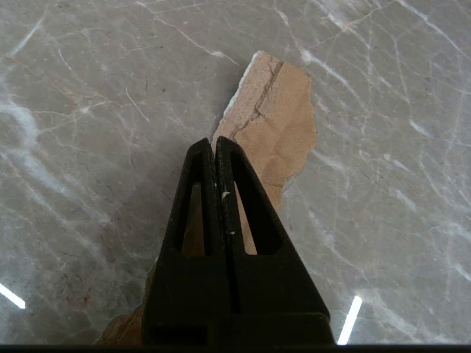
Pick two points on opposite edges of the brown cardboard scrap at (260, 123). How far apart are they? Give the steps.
Actual size ≈ 3.7 cm
Edges: (227, 106), (310, 150)
Size in the image = √((310 − 227)² + (150 − 106)²) = 94 px
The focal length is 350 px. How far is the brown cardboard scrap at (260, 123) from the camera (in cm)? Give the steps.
Distance = focal length × actual size ÷ size in the image = 350 × 3.7 ÷ 94 = 13.8 cm
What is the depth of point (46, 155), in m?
0.11
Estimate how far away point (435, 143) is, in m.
0.16
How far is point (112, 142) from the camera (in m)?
0.12
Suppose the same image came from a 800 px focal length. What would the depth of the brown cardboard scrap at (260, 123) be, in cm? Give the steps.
Distance = focal length × actual size ÷ size in the image = 800 × 3.7 ÷ 94 = 31.5 cm
